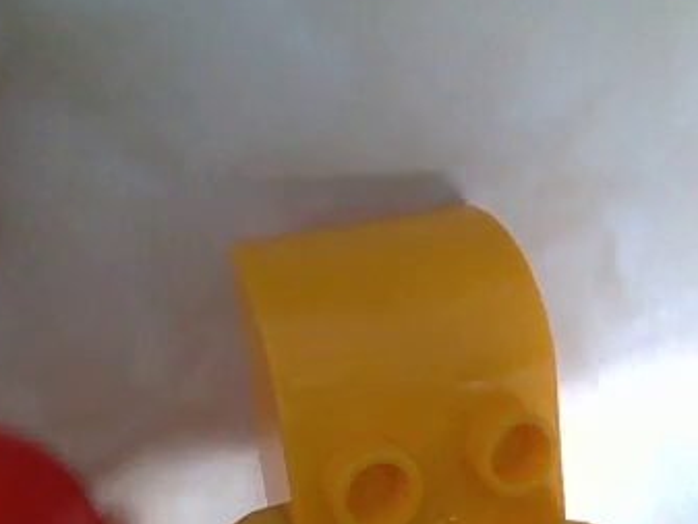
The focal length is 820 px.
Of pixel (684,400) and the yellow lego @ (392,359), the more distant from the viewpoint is pixel (684,400).
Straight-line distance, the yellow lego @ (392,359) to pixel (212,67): 4.2 centimetres.
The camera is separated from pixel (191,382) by 10.8 centimetres.
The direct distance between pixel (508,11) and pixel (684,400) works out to 6.0 centimetres.
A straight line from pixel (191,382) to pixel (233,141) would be 3.2 centimetres long.
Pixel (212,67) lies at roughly 9.8 centimetres from the camera.
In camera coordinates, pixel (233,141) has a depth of 10.1 centimetres.
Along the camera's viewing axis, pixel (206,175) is 10.1 centimetres out.
